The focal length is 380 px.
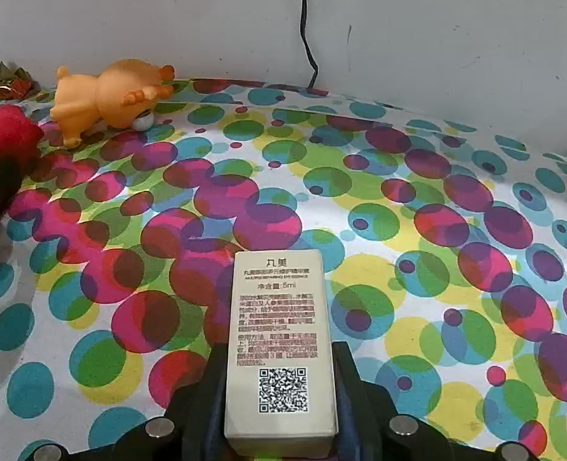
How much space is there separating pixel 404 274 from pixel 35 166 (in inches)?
9.23

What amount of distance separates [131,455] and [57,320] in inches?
3.86

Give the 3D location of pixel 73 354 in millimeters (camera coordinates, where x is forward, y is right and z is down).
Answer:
(126, -82, 47)

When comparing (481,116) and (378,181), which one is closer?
(378,181)

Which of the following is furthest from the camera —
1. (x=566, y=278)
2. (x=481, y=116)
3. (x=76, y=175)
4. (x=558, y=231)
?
(x=481, y=116)

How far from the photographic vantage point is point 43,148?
0.749 ft

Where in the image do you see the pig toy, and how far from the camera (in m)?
[112, 91], 0.203 m

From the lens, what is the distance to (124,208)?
180 millimetres

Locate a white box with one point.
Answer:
[278,334]

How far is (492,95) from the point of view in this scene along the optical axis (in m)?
0.22

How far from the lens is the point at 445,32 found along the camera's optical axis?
202mm

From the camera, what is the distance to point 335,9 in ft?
0.70

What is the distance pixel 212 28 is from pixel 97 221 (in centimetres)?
16.4

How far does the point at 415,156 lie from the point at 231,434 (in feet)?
0.59

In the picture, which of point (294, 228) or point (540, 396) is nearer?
point (540, 396)

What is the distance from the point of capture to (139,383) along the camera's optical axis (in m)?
0.12

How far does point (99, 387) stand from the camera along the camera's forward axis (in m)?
0.12

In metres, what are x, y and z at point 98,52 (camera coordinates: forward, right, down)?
(0.278, -0.160, -0.159)

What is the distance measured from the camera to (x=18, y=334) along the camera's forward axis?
131 millimetres
